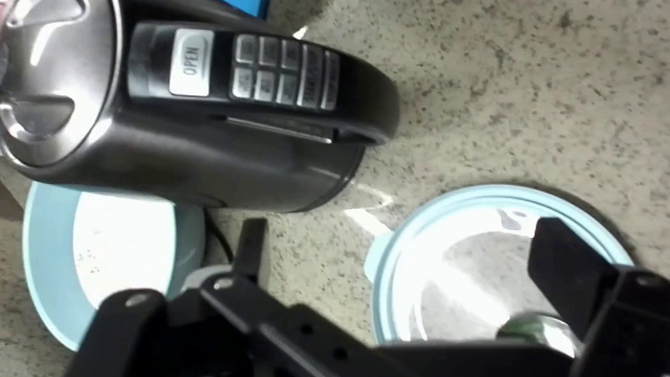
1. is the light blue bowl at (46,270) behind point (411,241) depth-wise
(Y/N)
Y.
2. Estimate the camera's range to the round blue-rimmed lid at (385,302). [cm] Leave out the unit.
40.3
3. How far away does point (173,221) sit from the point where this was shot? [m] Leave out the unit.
0.396
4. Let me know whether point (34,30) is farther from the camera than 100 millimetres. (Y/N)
Y.
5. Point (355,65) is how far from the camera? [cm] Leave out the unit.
24.5
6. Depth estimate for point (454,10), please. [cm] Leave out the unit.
39.5
